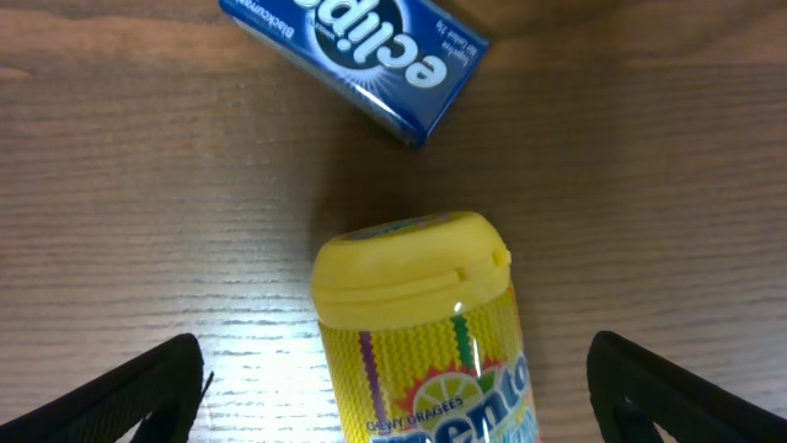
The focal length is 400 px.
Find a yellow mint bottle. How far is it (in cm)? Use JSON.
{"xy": [418, 332], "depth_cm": 9.2}
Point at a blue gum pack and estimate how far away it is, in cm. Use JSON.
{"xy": [358, 43], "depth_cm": 12.0}
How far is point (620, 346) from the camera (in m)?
0.085
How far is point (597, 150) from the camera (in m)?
0.147
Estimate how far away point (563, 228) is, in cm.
14.9
